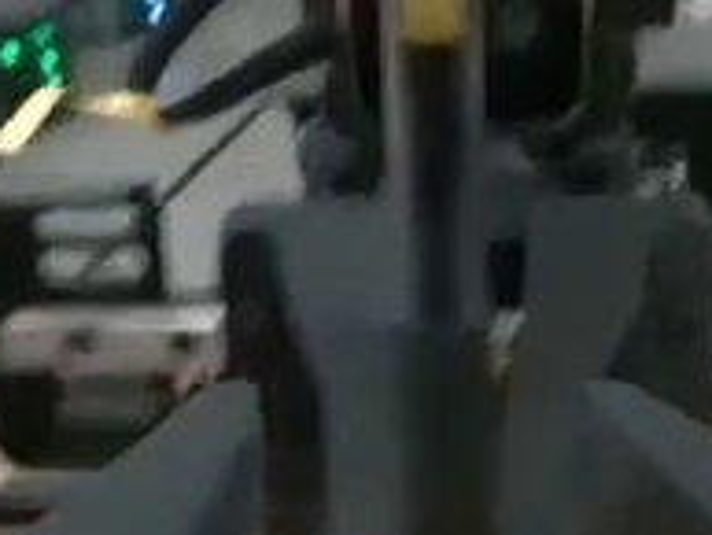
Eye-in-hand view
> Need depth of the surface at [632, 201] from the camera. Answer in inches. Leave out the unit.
7.5
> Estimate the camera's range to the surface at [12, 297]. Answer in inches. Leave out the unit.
9.1
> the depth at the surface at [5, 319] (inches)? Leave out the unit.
9.0
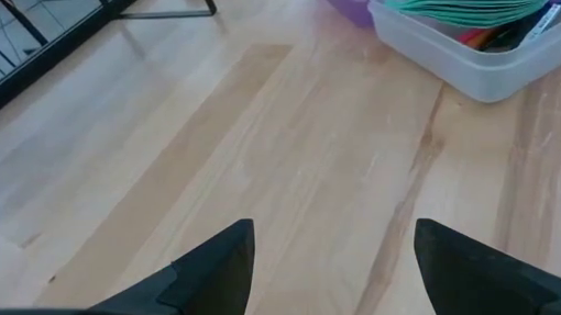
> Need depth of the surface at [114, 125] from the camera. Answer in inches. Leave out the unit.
13.2
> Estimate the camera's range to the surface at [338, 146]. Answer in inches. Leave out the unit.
8.9
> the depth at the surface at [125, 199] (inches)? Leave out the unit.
10.2
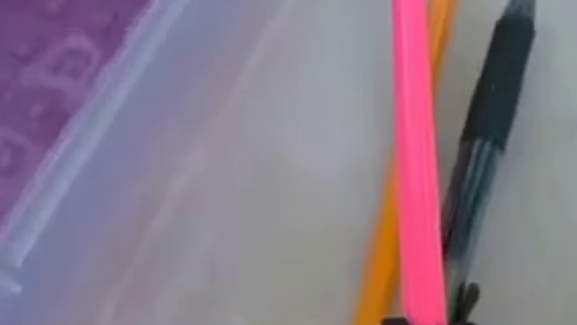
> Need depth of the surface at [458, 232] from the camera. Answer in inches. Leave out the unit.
5.6
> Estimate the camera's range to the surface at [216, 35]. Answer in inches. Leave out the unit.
7.4
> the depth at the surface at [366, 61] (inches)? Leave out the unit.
7.0
